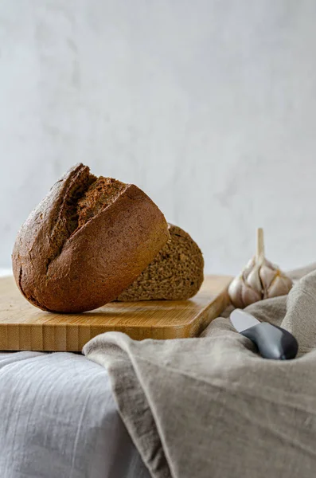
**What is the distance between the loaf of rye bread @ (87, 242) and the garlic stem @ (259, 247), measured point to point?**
~25.9 cm

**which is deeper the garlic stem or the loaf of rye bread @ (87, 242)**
The farther one is the garlic stem.

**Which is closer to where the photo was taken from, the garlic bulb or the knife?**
Should be the knife.

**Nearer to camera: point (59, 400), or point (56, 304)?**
The closer one is point (59, 400).

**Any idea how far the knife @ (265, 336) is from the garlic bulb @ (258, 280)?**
Around 25.4 cm, point to point.

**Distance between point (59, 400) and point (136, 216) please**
approx 19.3 cm

